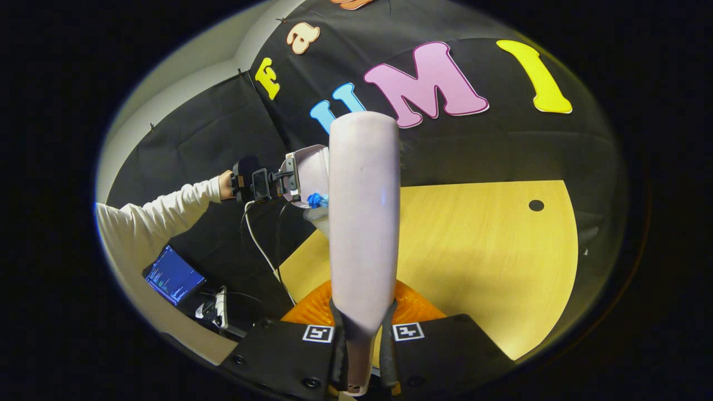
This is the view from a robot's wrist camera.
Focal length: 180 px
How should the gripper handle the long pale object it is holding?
Keep a firm, steady grip on its narrow end and move it slowly so it doesn't swing into anything.
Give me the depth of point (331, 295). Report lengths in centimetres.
Around 10.2 centimeters
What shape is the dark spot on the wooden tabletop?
Round, like an oval
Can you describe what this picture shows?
A gripper holds up a long pale object in front of a light wooden table, while a person's arm reaches in from the left with another device and colorful letters hang on a black backdrop.
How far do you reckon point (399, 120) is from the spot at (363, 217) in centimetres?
Around 72.3 centimeters
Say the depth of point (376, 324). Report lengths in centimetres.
Around 8.6 centimeters
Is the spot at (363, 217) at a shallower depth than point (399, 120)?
Yep
